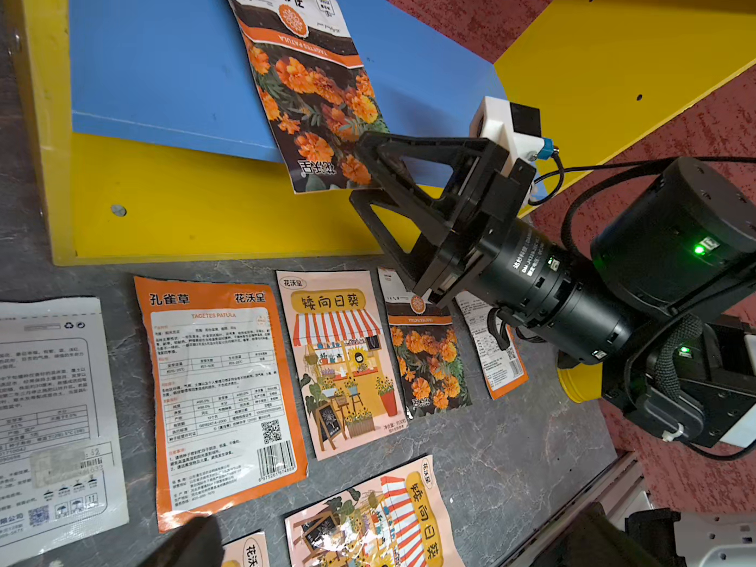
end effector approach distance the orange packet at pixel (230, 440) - 154 mm
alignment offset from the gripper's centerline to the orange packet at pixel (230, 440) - 128 mm to the left and 117 mm down
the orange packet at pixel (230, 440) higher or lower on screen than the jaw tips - higher
